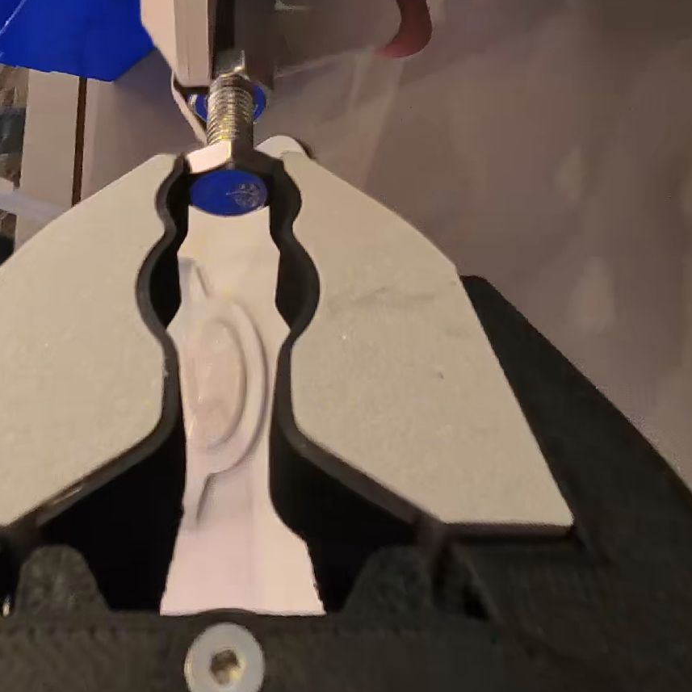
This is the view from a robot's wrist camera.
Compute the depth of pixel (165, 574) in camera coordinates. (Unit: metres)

Depth: 0.348m.

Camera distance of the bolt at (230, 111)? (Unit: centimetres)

Roughly 12.3cm.

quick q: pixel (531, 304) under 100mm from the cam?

No

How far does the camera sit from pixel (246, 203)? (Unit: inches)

Somewhere near 5.0in.

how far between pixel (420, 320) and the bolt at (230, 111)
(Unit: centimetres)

Roughly 6.4cm.

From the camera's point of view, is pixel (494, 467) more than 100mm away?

No

